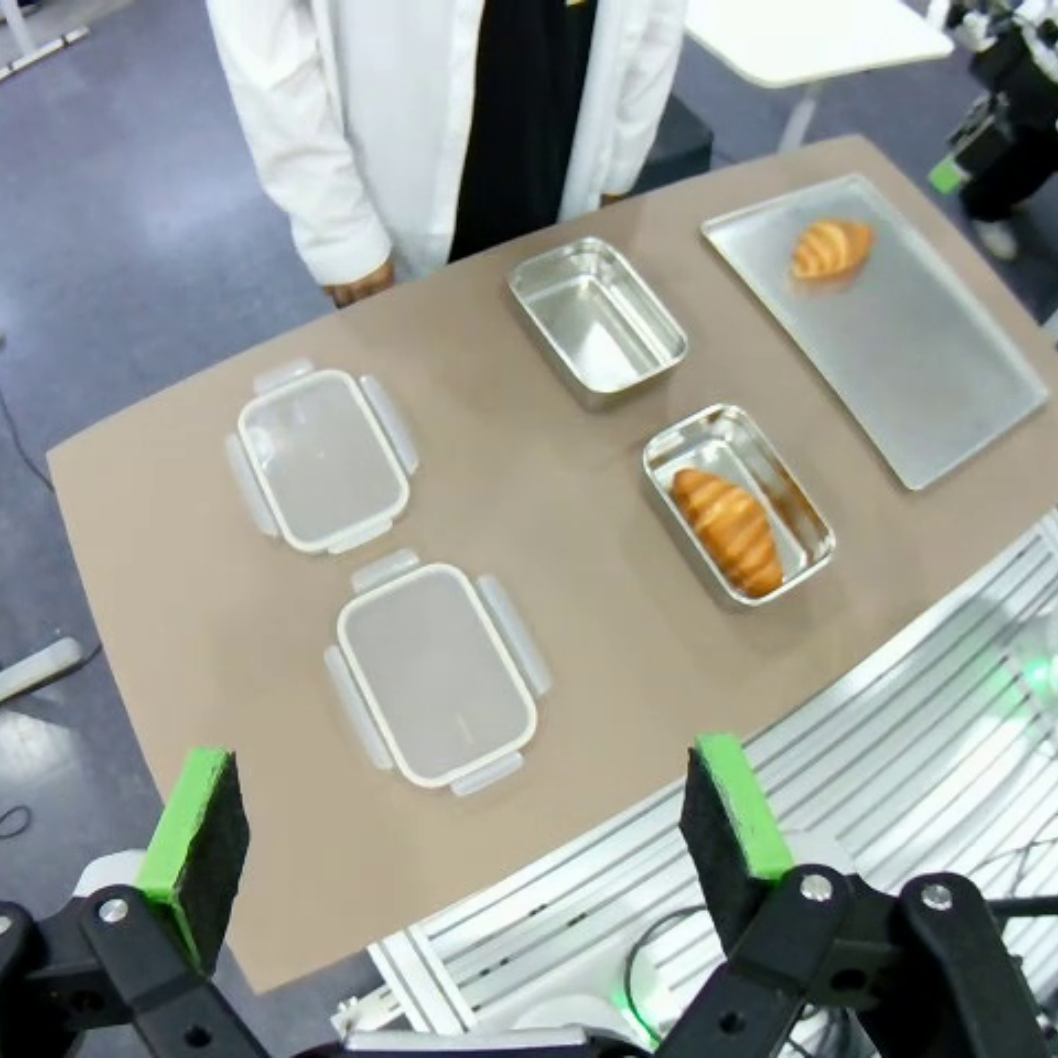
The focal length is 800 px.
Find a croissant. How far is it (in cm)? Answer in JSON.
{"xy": [721, 512], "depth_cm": 71.8}
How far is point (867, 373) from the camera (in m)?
0.830
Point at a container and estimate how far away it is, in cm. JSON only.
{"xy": [609, 336], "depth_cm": 84.3}
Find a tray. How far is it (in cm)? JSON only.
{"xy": [913, 353], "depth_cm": 84.3}
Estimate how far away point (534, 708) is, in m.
0.691
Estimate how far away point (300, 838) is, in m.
0.653
